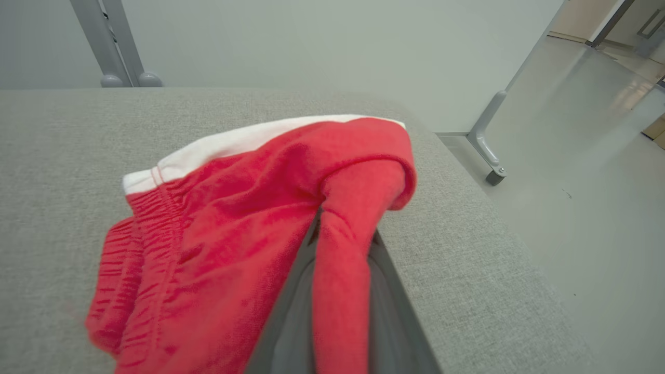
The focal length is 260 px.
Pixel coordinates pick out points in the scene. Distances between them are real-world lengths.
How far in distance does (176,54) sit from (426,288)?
599 millimetres

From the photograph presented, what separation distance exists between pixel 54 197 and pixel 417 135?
32.8cm

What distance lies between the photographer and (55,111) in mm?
218

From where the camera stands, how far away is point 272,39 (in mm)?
530

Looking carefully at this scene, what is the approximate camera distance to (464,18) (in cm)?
60.1

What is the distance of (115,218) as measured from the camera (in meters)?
0.161

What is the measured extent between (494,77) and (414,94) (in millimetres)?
263

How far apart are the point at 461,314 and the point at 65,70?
719 mm

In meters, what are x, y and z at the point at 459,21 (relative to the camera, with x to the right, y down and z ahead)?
(0.307, -0.395, 0.602)

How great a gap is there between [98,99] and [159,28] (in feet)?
1.042

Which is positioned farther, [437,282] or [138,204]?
[437,282]

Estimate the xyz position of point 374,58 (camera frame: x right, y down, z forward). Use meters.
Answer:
(0.105, -0.308, 0.620)

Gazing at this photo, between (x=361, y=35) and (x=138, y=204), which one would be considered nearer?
(x=138, y=204)

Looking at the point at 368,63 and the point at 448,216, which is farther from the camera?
the point at 368,63

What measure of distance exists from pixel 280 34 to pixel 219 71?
15.4cm

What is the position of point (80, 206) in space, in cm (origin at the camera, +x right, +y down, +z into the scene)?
(-16.3, 1.4, 16.0)

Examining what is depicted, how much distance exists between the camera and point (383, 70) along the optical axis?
2.121 ft

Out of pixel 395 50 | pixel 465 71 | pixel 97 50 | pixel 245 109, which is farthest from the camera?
pixel 465 71

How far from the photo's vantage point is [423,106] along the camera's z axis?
2.517 ft

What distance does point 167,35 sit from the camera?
474 mm

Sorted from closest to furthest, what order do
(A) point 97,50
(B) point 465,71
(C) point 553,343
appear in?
(C) point 553,343
(A) point 97,50
(B) point 465,71

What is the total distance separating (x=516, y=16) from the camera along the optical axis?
0.626 meters

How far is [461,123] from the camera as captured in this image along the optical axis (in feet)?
2.813
